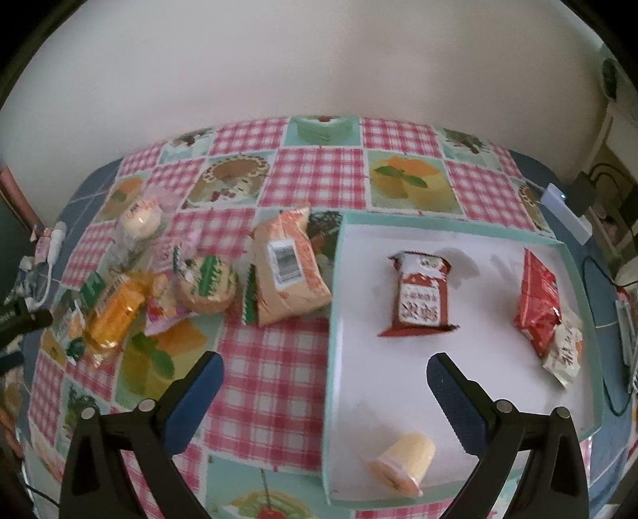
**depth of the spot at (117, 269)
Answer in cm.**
It's 23.8cm away.

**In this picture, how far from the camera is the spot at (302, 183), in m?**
Its depth is about 0.283m.

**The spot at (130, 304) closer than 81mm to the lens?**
nope

